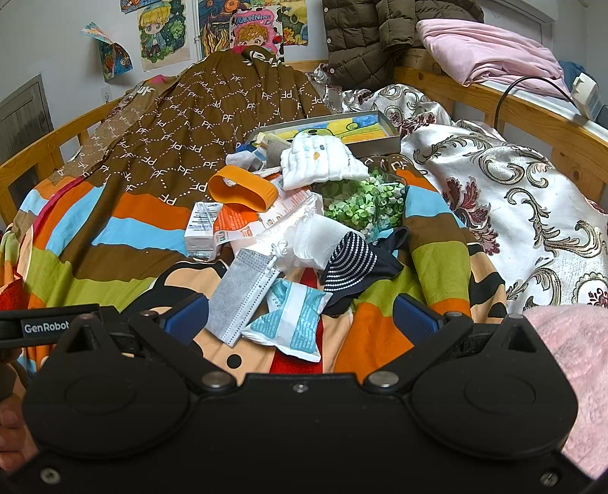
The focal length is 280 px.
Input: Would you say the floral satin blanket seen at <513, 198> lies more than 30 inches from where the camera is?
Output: no
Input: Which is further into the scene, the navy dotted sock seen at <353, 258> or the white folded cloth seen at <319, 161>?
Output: the white folded cloth
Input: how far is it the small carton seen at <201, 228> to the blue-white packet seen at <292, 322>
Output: approximately 7.5 inches
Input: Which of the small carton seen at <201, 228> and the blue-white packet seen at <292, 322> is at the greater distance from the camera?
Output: the small carton
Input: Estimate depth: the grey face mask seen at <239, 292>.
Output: approximately 11.2 inches
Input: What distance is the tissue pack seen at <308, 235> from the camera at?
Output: approximately 12.9 inches
